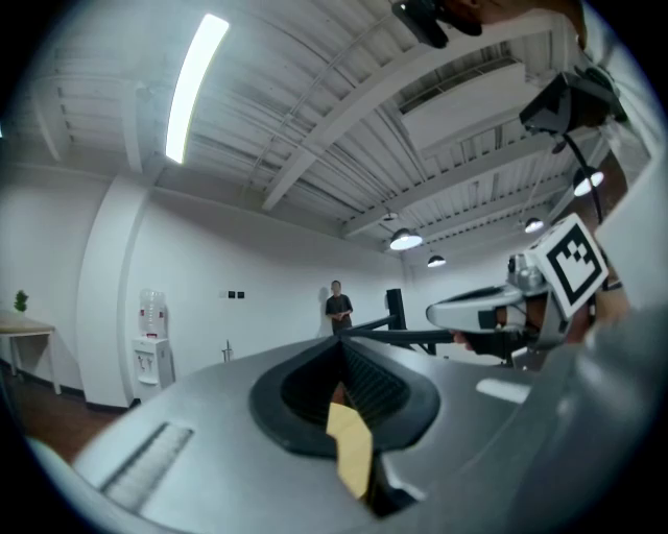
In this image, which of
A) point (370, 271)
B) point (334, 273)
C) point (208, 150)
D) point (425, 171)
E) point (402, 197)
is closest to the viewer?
point (208, 150)

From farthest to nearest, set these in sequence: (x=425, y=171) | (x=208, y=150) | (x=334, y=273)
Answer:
(x=334, y=273)
(x=425, y=171)
(x=208, y=150)

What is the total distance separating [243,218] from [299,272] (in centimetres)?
113.2

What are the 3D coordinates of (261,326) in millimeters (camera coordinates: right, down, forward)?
(-952, 810, 1816)

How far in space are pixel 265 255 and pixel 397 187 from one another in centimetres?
223.9

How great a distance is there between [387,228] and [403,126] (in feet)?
8.262

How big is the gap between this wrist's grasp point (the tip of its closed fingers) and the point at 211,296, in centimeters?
198.7

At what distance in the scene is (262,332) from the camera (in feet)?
5.922

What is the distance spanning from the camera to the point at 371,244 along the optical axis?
4060 mm

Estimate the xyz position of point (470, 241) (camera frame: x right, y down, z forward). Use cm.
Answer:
(411.3, -68.6, 393.1)

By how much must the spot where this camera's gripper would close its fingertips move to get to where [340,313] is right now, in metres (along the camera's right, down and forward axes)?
(0.069, 0.744, 2.332)

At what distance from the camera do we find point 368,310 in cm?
349.8

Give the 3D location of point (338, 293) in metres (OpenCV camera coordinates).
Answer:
(0.045, 0.504, 2.609)

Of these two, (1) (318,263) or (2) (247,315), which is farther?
(1) (318,263)

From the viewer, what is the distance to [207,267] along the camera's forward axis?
150.3 centimetres

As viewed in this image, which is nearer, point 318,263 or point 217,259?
point 217,259

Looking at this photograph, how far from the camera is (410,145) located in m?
1.499

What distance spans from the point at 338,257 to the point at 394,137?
222.3cm

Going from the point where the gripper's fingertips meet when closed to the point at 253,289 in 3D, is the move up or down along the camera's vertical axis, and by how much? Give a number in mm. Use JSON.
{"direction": "down", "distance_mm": 276}

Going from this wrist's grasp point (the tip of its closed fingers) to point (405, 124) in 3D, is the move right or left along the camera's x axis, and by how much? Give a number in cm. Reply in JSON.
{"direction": "right", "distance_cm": 58.2}

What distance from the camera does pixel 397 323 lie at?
170.0 cm

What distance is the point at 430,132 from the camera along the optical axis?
1039 millimetres

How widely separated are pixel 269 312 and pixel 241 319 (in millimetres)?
380

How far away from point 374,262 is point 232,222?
3353mm

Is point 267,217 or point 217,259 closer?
point 217,259

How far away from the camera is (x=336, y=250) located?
122.43 inches

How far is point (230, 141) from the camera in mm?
1221
